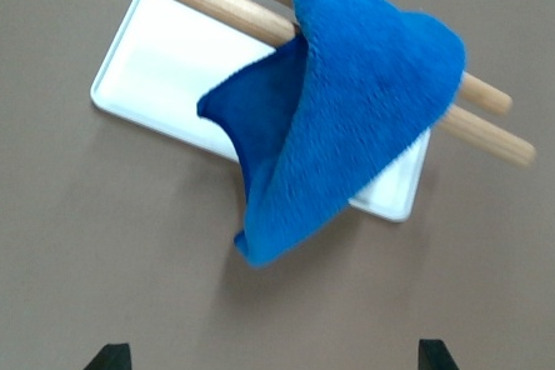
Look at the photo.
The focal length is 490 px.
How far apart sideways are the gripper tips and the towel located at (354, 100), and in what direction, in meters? Right: 0.030m
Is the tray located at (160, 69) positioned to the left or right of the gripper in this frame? Left
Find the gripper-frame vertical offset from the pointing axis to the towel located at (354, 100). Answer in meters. Up: 0.087m
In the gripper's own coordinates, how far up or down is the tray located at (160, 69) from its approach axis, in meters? Up: 0.115m
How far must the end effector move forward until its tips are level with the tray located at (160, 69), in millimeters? Roughly 181mm
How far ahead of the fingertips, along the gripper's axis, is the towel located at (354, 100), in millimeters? Roughly 49mm
